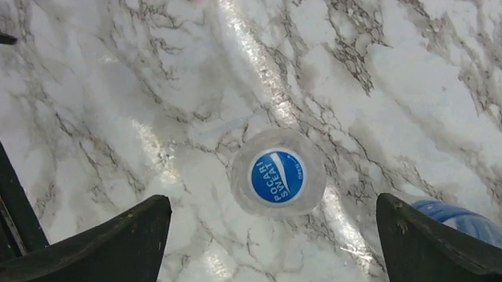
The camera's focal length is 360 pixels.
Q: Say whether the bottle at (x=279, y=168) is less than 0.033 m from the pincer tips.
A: Yes
